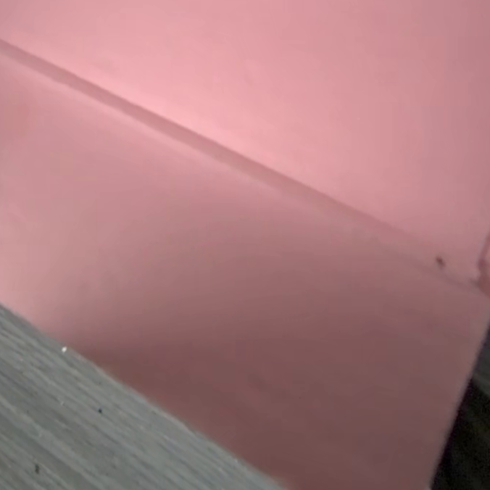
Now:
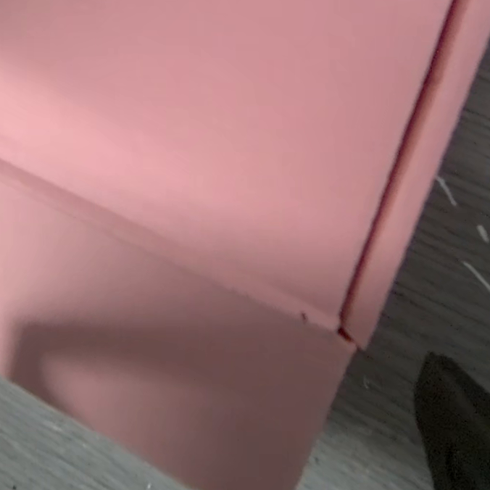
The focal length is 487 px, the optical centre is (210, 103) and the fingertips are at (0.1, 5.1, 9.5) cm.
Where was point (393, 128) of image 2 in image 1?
out of view
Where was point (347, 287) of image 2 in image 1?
[487, 235]
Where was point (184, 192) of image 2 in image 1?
[302, 126]
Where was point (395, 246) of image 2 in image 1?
out of view
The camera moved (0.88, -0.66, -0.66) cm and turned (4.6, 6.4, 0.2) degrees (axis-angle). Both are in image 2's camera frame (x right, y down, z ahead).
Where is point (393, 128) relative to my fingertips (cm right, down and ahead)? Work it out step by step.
In image 1: out of view, so can't triangulate
Depth ~ 8.3 cm
Right of the camera = (x - centre x) * depth / focal length = (393 - 210) * 8.3 / 487 = 3.1 cm
Down from the camera = (y - centre y) * depth / focal length = (128 - 103) * 8.3 / 487 = 0.4 cm
Offset = (right, down, depth) - fingertips = (3.1, 0.4, 8.3) - (0.1, 5.1, 9.5) = (3.0, -4.7, -1.2) cm
Between the fingers? no
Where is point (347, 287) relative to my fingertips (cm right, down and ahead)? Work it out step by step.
In image 1: (487, 235)
Lens distortion: small
With the camera's turn undone = (487, 235) rotated by (-4.6, -6.4, -0.2) degrees = (425, 269)
Disparity in x = 425 - 347 = 78 px
Pixels from centre = 425 - 210 = 215 px
Depth = (focal length * move right - pixels from centre * move ahead) / disparity = (487 * 0.88 - 215 * (-0.66)) / 78 = (428.56 - (-141.9)) / 78 = 570.46 / 78 = 7.3 cm
Right of the camera ~ 2.1 cm
Down from the camera ~ 2.6 cm
Offset = (right, down, depth) - fingertips = (2.1, 2.6, 7.3) - (0.1, 5.1, 9.5) = (2.0, -2.5, -2.2) cm
Between the fingers? no
